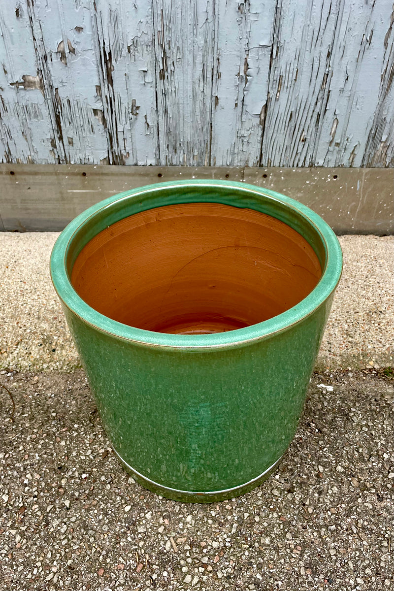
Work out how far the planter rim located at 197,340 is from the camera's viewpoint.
About 78 centimetres from the camera.
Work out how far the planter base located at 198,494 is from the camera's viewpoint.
About 100 centimetres from the camera.
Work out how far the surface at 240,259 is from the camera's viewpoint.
About 113 centimetres from the camera.
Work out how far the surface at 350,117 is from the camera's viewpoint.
About 141 centimetres from the camera.
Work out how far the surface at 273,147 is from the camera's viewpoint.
About 144 centimetres from the camera.
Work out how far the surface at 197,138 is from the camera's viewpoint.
About 143 centimetres from the camera.
